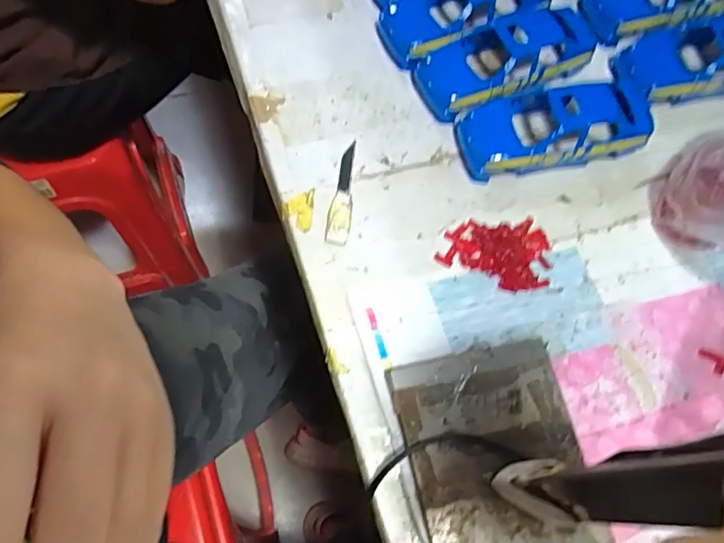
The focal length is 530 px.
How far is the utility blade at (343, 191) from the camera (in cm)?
36.4
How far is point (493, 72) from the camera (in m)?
0.360
